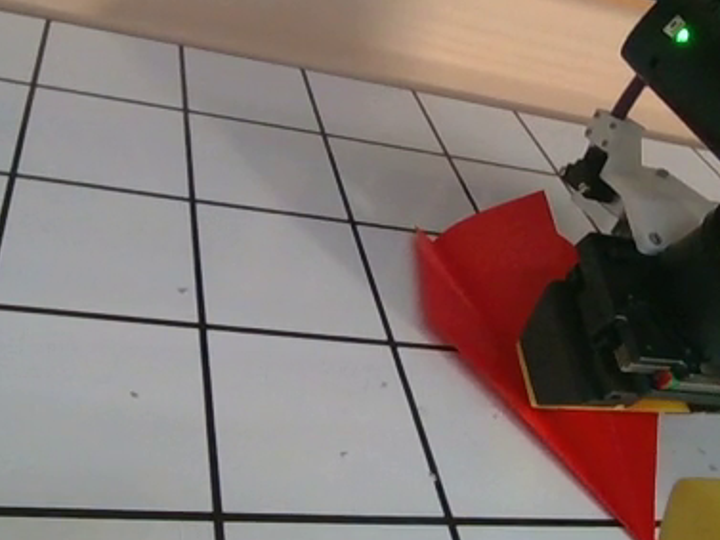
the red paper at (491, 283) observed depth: 43 centimetres.
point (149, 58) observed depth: 54 centimetres.
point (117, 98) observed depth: 48 centimetres.
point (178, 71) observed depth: 54 centimetres.
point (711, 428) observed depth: 43 centimetres.
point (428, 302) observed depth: 43 centimetres.
